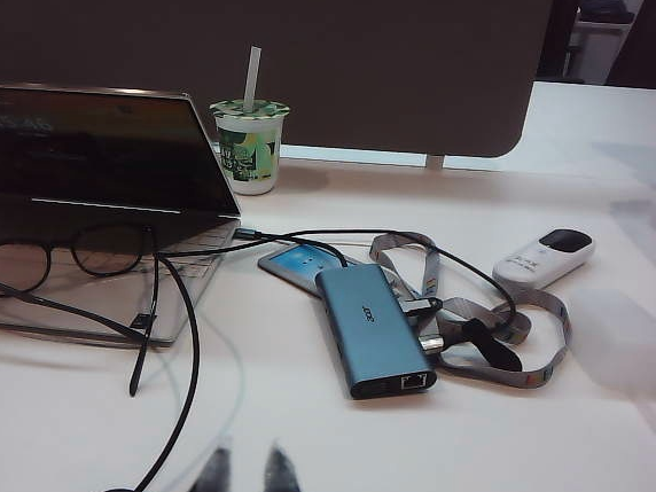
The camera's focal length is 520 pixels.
The horizontal offset in the image from the tool tip to the phone at (297, 264) is 0.4cm to the right.
Moving straight along its axis, the tool tip reaches the level of the phone at (297, 264) after 33.0cm.
